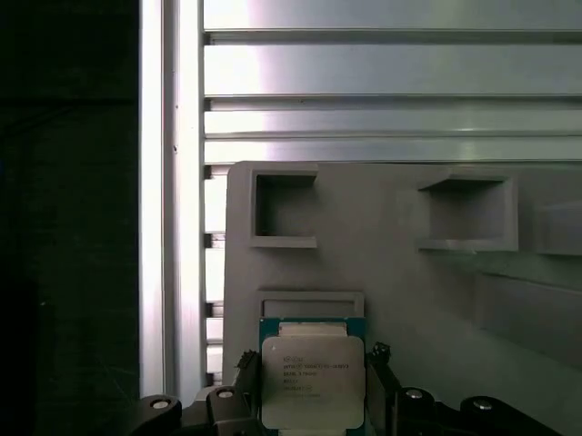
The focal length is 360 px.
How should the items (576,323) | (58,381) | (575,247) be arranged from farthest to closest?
(58,381)
(575,247)
(576,323)

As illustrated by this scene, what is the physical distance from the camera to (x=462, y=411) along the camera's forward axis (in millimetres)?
108

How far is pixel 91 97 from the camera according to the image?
1035 mm

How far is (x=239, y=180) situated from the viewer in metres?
0.20

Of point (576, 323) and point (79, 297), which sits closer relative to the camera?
point (576, 323)

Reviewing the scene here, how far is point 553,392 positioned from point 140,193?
0.862ft

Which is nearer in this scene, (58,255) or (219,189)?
(219,189)

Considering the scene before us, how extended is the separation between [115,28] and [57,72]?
21.2 cm

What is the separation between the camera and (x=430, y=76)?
0.21 meters

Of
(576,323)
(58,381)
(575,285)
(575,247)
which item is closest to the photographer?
(576,323)

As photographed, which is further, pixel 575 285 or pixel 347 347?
pixel 575 285

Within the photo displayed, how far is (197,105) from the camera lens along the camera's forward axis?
0.691ft

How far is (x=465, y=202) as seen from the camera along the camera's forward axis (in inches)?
7.96

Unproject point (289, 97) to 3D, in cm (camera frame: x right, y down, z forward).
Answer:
(0.0, -7.4, 21.2)

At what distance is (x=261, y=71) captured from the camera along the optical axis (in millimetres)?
212

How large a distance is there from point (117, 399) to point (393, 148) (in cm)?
110.8

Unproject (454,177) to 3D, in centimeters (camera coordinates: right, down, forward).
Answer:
(7.7, -2.1, 16.8)

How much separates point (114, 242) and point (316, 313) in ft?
3.21

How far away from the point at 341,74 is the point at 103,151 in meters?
1.00

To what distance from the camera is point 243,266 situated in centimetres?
20.2

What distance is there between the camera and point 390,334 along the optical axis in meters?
0.20

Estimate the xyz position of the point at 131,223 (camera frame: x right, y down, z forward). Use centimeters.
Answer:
(-45.2, 0.3, 102.5)

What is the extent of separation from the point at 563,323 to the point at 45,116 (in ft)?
4.11
